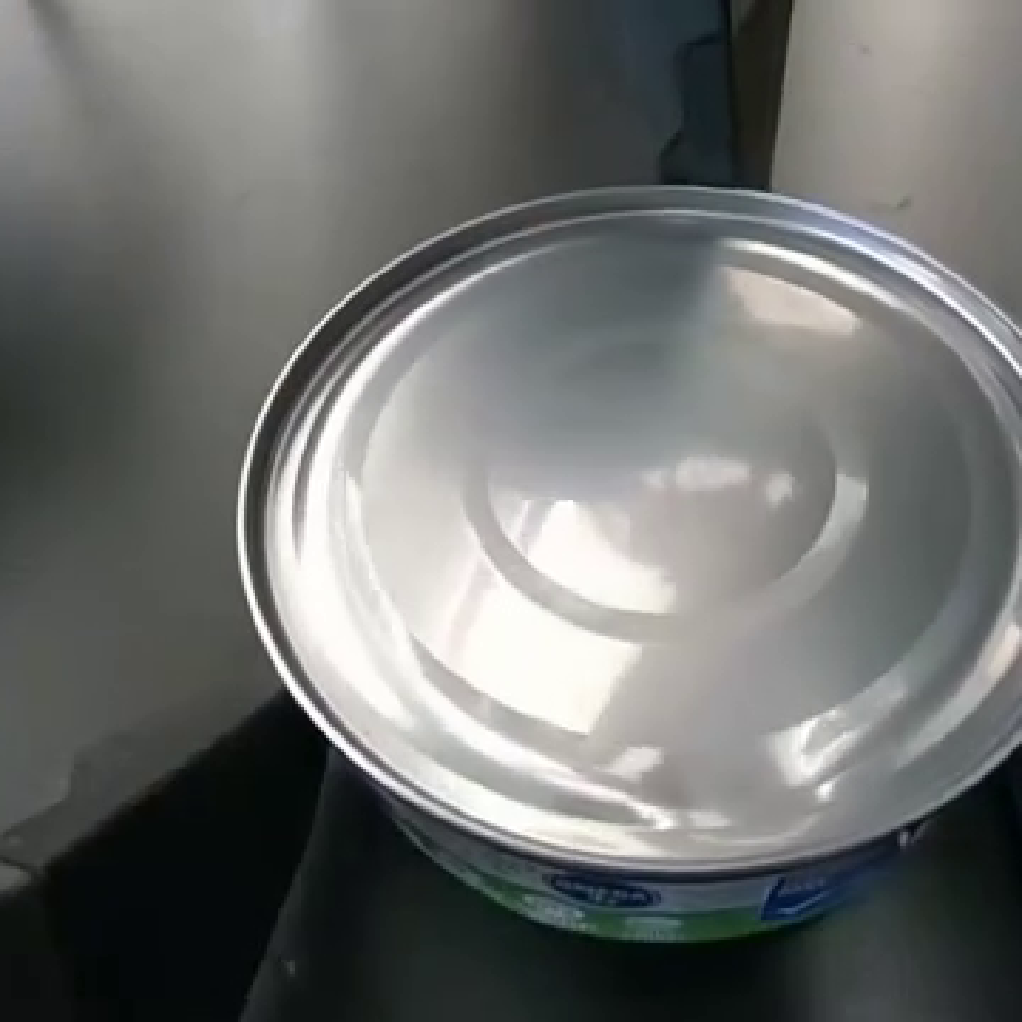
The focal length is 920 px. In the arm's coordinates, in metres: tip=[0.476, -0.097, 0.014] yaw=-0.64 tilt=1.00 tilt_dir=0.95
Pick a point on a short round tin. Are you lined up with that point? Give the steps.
Short round tin: at (677, 555)
Where the gripper would land if lowered straight down: (666, 680)
Offset right in the image ≈ 0.000 m
Offset up in the image ≈ 0.006 m
Image right, in the arm's axes = (cos(yaw), sin(yaw)) = (cos(-0.64), sin(-0.64)) = (0.802, -0.597)
Image up, in the arm's axes = (-sin(yaw), cos(yaw)) = (0.597, 0.802)
Move = offset right × image right + offset up × image up = 0.000 × (0.802, -0.597) + 0.006 × (0.597, 0.802) = (0.004, 0.005) m
Goal = tip + move = (0.476, -0.097) + (0.004, 0.005) = (0.480, -0.092) m
Distance to move = √(0.004² + 0.005²) = 0.006 m
Lined up (within 0.02 m)? 0.006 < 0.02, so yes
